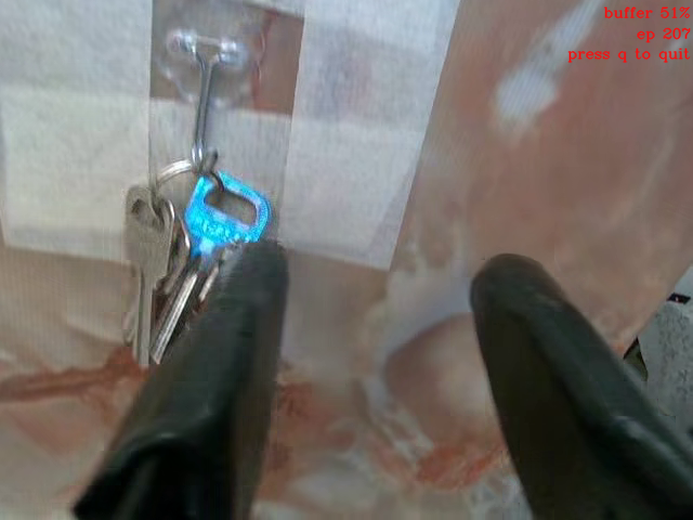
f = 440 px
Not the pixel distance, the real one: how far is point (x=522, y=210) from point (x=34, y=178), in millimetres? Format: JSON {"estimate_mm": 132}
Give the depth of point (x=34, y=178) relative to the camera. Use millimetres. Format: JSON {"estimate_mm": 105}
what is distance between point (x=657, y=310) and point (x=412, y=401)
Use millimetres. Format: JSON {"estimate_mm": 100}
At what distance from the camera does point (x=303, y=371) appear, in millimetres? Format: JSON {"estimate_mm": 152}
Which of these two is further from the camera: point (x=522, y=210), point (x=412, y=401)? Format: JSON {"estimate": "point (x=412, y=401)"}
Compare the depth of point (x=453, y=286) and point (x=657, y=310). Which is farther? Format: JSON {"estimate": "point (x=657, y=310)"}
